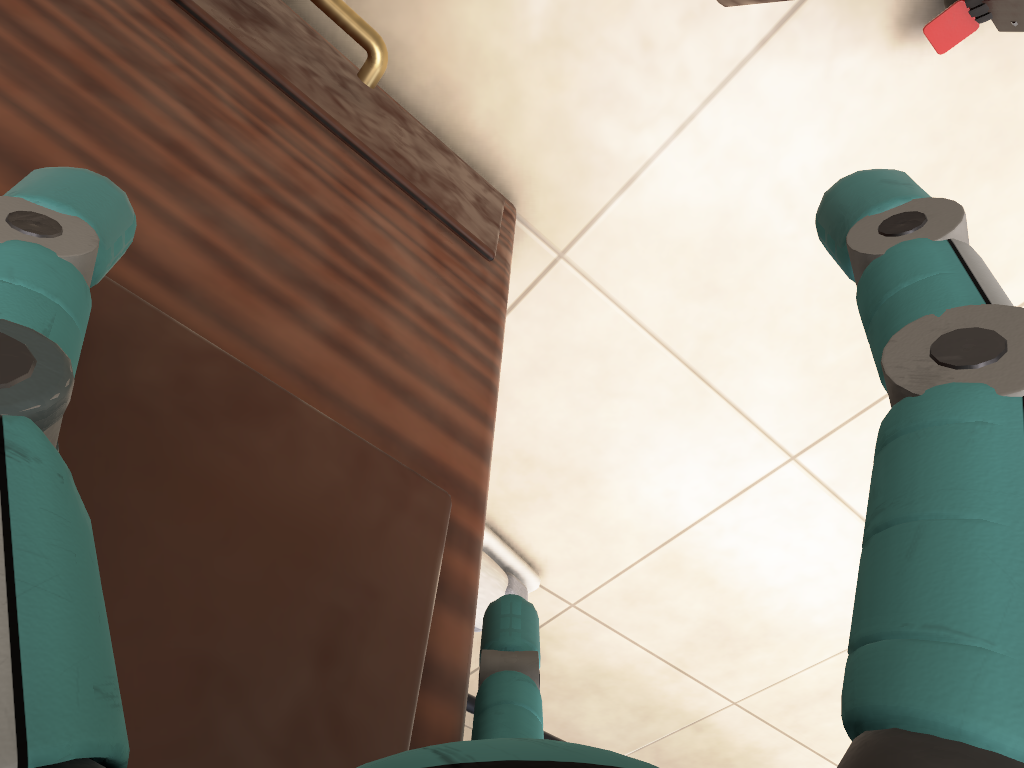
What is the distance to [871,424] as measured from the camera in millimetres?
770

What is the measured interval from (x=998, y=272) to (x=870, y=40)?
1.038 ft

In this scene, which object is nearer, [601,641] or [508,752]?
[508,752]

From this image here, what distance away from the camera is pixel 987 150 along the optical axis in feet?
1.917

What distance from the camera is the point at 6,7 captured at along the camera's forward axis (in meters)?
0.236

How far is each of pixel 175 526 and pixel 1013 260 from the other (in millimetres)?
843

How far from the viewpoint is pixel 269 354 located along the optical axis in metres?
0.206

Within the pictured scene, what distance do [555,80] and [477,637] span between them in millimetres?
921

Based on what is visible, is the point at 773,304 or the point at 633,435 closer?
the point at 773,304

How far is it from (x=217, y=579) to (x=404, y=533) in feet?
0.198

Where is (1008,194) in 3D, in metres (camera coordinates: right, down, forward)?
(0.530, -0.202, 0.606)

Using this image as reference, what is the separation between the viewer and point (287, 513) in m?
0.158

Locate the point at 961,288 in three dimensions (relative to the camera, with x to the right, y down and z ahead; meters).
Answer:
(0.073, -0.016, 0.093)

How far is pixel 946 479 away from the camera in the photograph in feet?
0.226

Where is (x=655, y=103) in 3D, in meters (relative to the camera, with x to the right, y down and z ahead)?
(0.145, -0.282, 0.572)

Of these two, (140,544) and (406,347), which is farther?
(406,347)

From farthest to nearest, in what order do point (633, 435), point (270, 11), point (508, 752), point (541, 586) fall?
point (541, 586), point (633, 435), point (270, 11), point (508, 752)

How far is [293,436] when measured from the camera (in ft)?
0.583

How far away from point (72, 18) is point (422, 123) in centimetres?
35.8

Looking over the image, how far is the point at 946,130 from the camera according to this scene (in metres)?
0.576

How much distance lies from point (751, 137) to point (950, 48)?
0.168 m

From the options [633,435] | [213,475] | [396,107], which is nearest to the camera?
[213,475]

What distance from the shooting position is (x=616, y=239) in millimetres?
647
